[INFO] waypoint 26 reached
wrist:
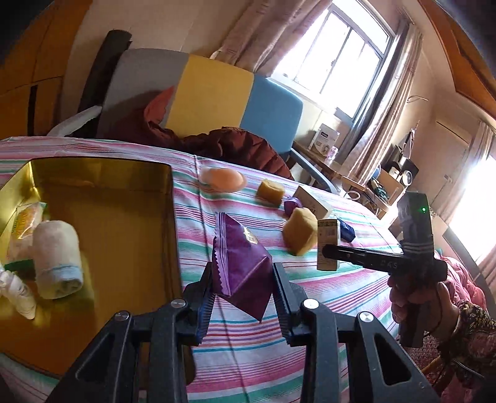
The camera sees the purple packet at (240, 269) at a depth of 10 cm.
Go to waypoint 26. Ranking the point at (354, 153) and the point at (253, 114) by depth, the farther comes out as the point at (354, 153).
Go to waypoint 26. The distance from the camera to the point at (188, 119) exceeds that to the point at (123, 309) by 71 cm.
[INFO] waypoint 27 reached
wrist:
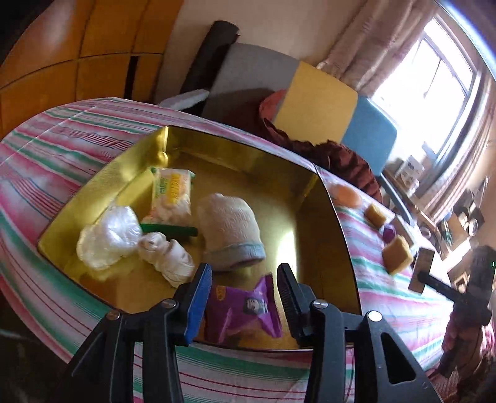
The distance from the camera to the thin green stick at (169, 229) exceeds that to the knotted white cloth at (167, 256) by 4 cm.
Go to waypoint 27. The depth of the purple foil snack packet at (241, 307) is 12 cm.
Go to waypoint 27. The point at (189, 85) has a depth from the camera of 87 cm.
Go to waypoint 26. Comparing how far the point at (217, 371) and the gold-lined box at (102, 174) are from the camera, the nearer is the point at (217, 371).
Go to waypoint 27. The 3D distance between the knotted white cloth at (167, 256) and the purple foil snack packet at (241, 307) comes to 7 cm.
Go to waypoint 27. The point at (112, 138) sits 28 cm from the camera.
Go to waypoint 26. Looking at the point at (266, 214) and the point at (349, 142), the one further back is the point at (349, 142).
